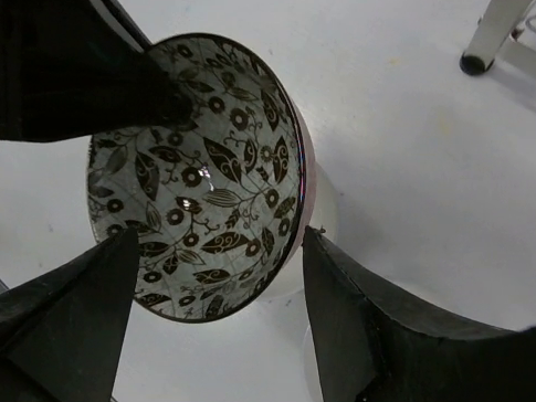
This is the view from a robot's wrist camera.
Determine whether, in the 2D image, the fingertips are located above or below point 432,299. Above.
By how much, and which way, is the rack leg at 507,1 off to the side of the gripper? 16.3 centimeters to the right.
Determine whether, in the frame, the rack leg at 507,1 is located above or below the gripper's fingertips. Above.
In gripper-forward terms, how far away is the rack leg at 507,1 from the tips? Roughly 16.3 centimeters.
